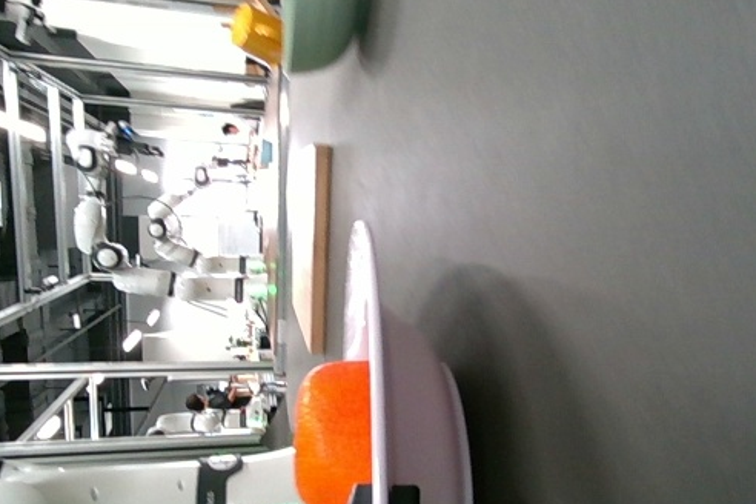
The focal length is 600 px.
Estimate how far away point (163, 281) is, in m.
2.544
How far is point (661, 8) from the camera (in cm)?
12.4
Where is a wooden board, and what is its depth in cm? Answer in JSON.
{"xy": [308, 182], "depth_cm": 71.8}
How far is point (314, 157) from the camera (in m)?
0.650
